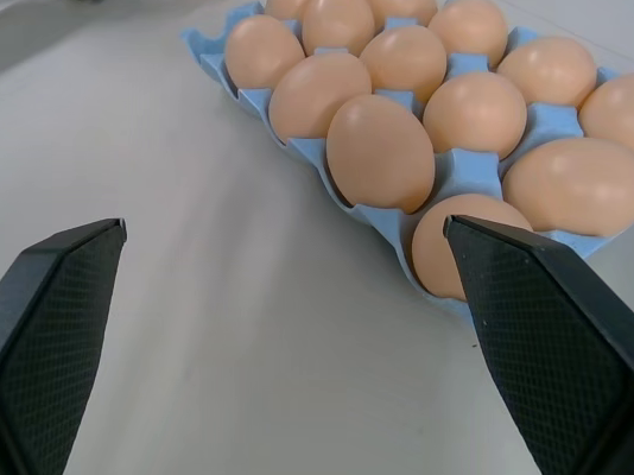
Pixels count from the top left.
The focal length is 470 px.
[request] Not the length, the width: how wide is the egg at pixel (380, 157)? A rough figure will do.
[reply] 41 millimetres.
